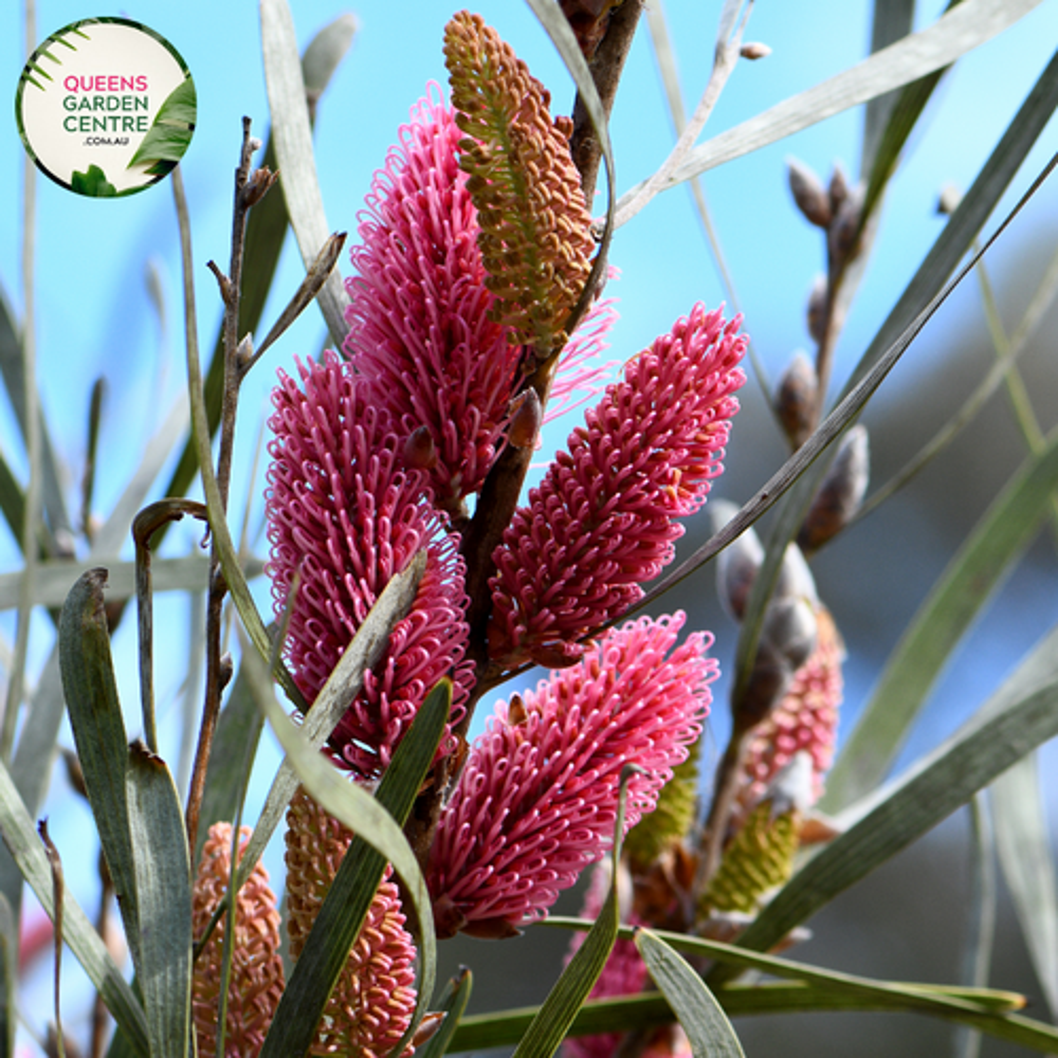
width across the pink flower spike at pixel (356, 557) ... 2.3 centimetres
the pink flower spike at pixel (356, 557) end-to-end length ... 5.1 centimetres
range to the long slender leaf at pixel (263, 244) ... 28.6 centimetres
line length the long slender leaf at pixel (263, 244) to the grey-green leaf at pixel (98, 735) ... 10.8 centimetres
